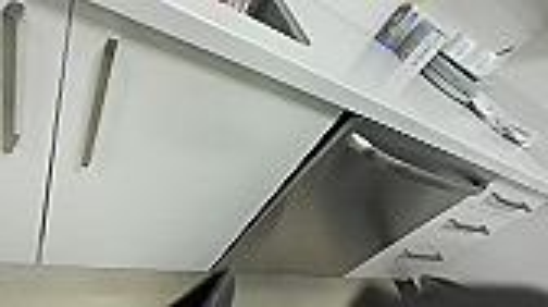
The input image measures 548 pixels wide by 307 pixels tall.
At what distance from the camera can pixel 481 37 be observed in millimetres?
1233

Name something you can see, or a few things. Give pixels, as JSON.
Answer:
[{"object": "dishwasher", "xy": [360, 204]}]

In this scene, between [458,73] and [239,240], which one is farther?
[458,73]

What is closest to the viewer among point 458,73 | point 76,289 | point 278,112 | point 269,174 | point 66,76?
point 66,76

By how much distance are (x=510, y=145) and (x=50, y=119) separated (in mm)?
1355

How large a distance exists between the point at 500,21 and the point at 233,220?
51.67 inches

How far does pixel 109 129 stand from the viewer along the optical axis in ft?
1.68

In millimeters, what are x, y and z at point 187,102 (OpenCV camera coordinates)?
(-145, -85, 499)

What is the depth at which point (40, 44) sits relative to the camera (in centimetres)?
39.2

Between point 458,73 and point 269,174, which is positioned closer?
point 269,174

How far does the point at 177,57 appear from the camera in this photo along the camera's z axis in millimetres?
434

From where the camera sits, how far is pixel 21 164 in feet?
1.76

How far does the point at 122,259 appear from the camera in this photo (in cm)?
84.4

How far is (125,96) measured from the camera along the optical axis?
47.0 centimetres

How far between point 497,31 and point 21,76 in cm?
157.0

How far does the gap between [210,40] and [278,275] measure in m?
1.08

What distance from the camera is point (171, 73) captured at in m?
0.45

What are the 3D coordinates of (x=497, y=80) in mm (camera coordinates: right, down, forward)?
(1023, -337, 1354)
